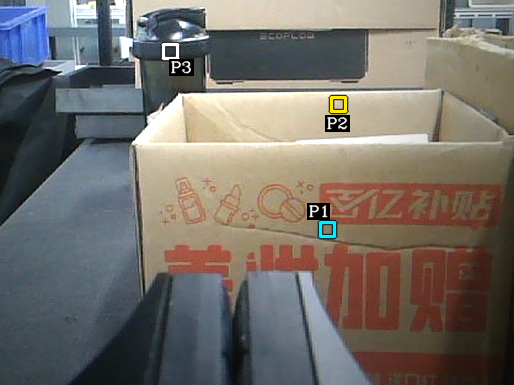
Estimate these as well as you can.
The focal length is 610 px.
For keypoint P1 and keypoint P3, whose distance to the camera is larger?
keypoint P3
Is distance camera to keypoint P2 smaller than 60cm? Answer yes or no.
yes
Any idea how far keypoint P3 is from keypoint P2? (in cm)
27.4cm
